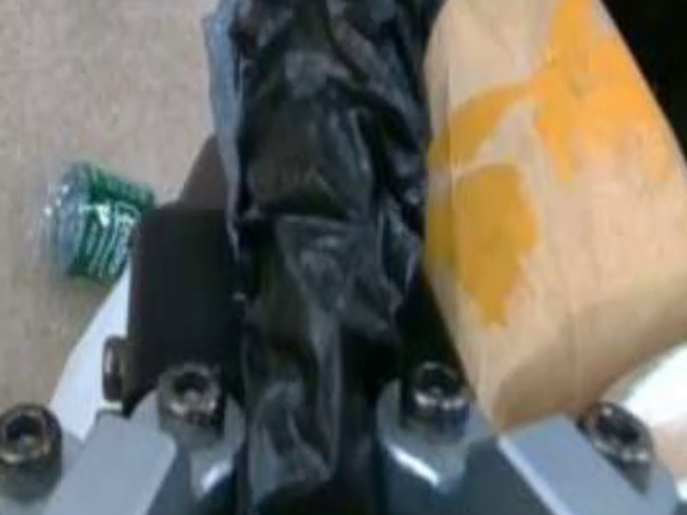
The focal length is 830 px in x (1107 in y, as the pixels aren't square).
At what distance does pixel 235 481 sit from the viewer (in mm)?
95

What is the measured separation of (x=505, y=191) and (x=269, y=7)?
2.48 inches

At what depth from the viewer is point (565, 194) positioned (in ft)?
0.527

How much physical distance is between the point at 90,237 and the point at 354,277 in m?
0.451

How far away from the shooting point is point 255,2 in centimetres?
11.1

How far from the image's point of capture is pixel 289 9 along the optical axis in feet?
0.360

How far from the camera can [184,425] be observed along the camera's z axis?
99 millimetres

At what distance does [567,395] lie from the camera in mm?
160

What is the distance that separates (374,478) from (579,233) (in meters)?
0.075

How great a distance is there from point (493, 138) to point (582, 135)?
0.018 meters

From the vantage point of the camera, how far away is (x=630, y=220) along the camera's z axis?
164 mm

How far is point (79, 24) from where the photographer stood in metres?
0.667

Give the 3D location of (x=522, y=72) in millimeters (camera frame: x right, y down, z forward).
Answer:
(32, -26, 161)

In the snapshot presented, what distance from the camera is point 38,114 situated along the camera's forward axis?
60.4 centimetres

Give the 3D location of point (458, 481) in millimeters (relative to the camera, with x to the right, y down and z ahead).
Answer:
(12, 19, 99)

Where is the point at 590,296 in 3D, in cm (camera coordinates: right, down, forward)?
(4.3, 0.5, 16.0)
